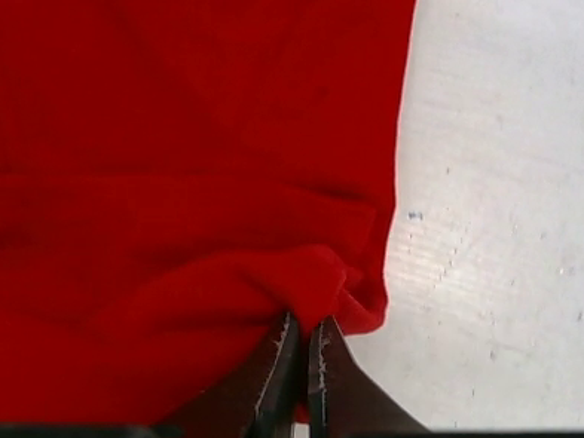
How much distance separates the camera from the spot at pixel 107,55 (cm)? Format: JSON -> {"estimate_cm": 26.8}
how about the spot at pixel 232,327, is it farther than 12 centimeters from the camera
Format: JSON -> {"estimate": true}
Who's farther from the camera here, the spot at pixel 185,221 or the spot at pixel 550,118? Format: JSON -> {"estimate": "spot at pixel 550,118"}
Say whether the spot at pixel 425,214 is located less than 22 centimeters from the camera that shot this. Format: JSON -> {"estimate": false}
